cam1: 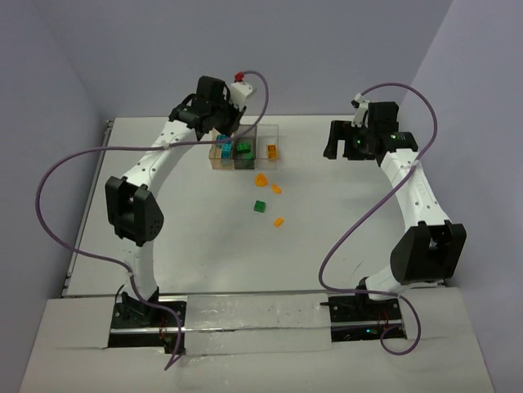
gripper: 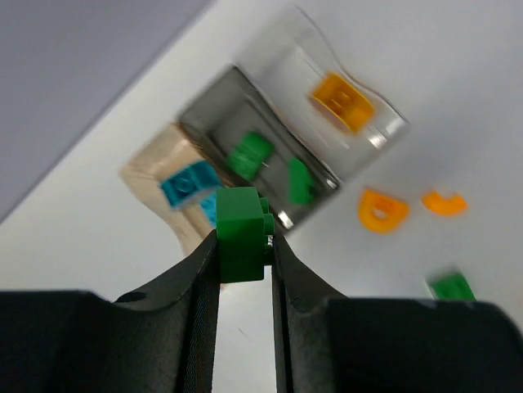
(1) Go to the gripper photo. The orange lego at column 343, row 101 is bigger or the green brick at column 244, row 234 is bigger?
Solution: the orange lego
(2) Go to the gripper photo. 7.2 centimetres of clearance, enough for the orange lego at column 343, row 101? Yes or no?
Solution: yes
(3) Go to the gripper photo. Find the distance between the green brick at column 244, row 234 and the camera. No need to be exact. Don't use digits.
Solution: thirteen centimetres
